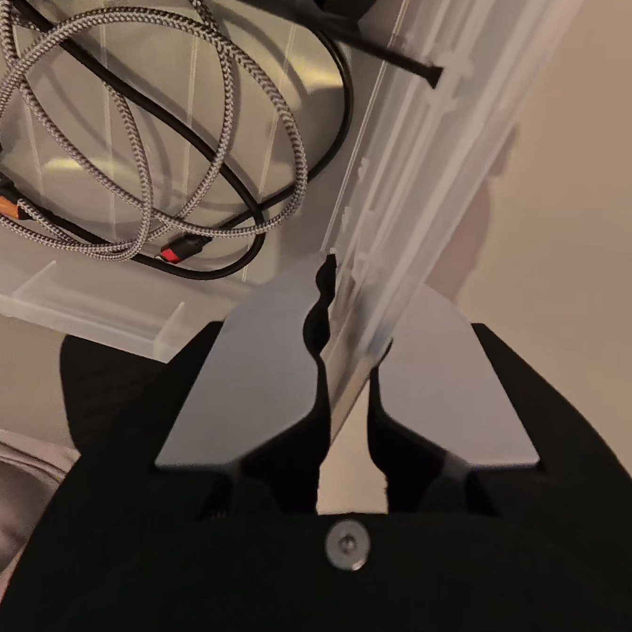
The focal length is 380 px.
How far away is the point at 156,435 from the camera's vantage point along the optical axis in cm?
7.4

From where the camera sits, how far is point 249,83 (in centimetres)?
14.4

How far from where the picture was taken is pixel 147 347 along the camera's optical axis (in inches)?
7.74

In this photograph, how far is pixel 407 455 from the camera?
0.233ft

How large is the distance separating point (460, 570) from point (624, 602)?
0.021 m

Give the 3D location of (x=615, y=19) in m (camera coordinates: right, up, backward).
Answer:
(0.099, 0.098, -0.106)

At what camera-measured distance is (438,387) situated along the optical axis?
7.8 centimetres

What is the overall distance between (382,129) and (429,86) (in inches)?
1.85

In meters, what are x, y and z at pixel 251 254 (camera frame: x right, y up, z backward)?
(-0.030, 0.031, -0.185)

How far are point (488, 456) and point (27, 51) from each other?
0.632 feet

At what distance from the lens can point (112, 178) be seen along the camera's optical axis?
18.3 centimetres

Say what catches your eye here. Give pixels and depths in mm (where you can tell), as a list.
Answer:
- thin black strip (390, 54): 99 mm
- coiled grey braided USB cable (122, 123)
- clear plastic bin (430, 103)
- black cable (244, 191)

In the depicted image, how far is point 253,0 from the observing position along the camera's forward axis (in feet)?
0.347

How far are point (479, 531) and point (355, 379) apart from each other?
55mm

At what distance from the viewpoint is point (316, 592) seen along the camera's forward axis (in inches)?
1.95
